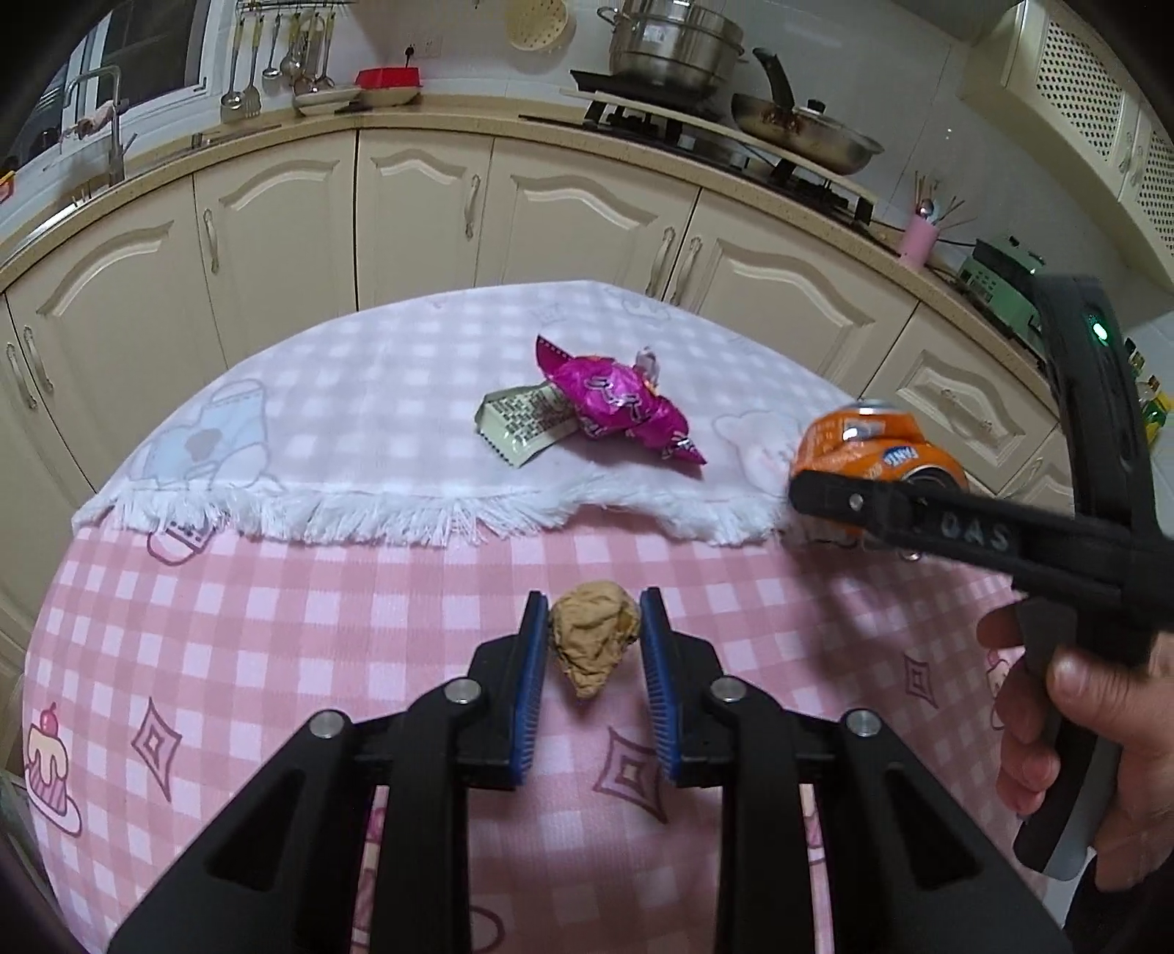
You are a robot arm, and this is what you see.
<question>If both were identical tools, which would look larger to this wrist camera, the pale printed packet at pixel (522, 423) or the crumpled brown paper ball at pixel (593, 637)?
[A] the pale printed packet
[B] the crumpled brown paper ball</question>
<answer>B</answer>
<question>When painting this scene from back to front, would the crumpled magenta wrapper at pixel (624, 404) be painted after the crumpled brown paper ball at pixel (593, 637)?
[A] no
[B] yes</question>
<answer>A</answer>
